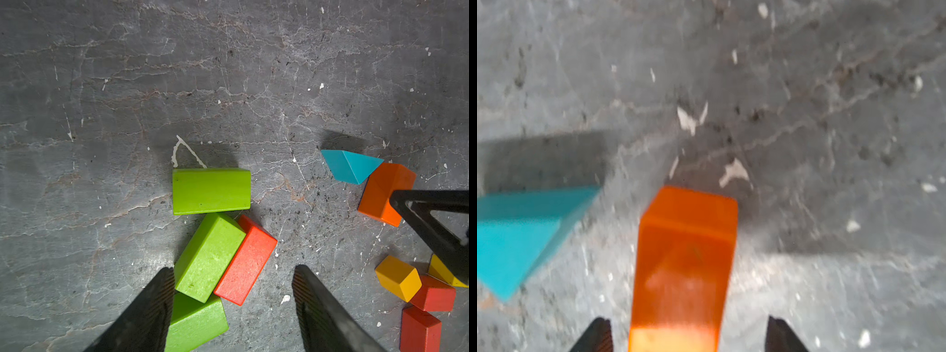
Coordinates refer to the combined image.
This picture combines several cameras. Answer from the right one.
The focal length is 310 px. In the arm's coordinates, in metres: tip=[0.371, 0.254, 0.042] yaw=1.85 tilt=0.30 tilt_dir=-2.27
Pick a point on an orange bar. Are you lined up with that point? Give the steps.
Orange bar: at (684, 261)
Going straight down, the gripper lands at: (697, 332)
Error right in the image ~ -0.004 m
Error up in the image ~ 0.023 m
Image right, in the arm's axes = (cos(yaw), sin(yaw)) = (cos(1.85), sin(1.85)) = (-0.276, 0.961)
Image up, in the arm's axes = (-sin(yaw), cos(yaw)) = (-0.961, -0.276)
Move = error right * image right + error up * image up = -0.004 * (-0.276, 0.961) + 0.023 * (-0.961, -0.276) = (-0.021, -0.010) m
New position = tip + move = (0.371, 0.254) + (-0.021, -0.010) = (0.350, 0.244) m
Length of the move = sqrt((-0.021)**2 + (-0.010)**2) = 0.023 m
Lined up (within 0.02 m)? 0.023 >= 0.02, so no
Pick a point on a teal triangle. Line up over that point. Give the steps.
Teal triangle: at (508, 233)
Going straight down, the gripper lands at: (697, 332)
Error right in the image ~ -0.061 m
Error up in the image ~ 0.026 m
Image right, in the arm's axes = (cos(yaw), sin(yaw)) = (cos(1.85), sin(1.85)) = (-0.276, 0.961)
Image up, in the arm's axes = (-sin(yaw), cos(yaw)) = (-0.961, -0.276)
Move = error right * image right + error up * image up = -0.061 * (-0.276, 0.961) + 0.026 * (-0.961, -0.276) = (-0.008, -0.066) m
New position = tip + move = (0.371, 0.254) + (-0.008, -0.066) = (0.363, 0.188) m
Length of the move = sqrt((-0.008)**2 + (-0.066)**2) = 0.066 m
Lined up already (within 0.02 m)? 0.066 >= 0.02, so no
